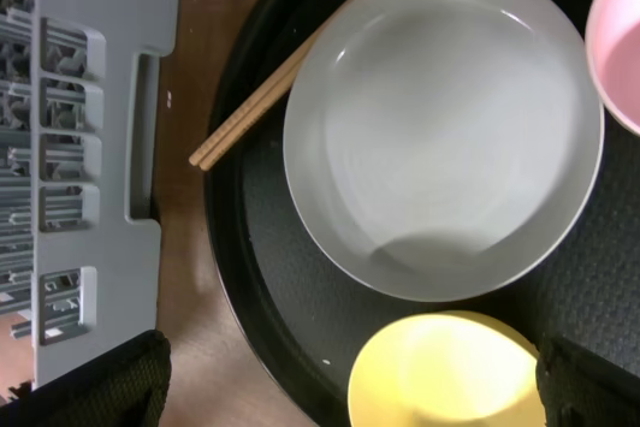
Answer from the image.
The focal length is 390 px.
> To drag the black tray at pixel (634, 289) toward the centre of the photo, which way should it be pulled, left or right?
left
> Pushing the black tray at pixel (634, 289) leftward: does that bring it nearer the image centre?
yes
